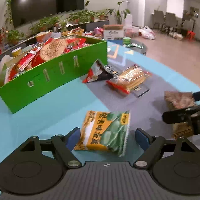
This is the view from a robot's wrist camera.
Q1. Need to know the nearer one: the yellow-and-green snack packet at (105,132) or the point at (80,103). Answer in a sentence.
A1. Looking at the yellow-and-green snack packet at (105,132) and the point at (80,103), what sits nearer the lens is the yellow-and-green snack packet at (105,132).

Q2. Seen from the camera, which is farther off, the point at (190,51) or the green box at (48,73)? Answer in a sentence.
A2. When the point at (190,51) and the green box at (48,73) are compared by camera distance, the farther is the point at (190,51).

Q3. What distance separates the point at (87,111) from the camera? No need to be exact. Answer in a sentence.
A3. From the viewpoint of this photo, the point at (87,111) is 183 mm away.

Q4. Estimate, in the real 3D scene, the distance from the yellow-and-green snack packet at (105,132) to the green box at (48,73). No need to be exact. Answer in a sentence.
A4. Taking depth into account, the yellow-and-green snack packet at (105,132) and the green box at (48,73) are 166 mm apart.

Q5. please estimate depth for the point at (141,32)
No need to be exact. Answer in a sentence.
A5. From the lens, the point at (141,32) is about 2408 mm away.

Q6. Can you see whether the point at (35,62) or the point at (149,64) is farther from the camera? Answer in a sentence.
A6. Of the pair the point at (35,62) and the point at (149,64), the one farther out is the point at (149,64).

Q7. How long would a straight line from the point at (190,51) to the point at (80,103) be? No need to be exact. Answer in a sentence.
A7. The distance separating the point at (190,51) and the point at (80,103) is roughly 3139 mm.

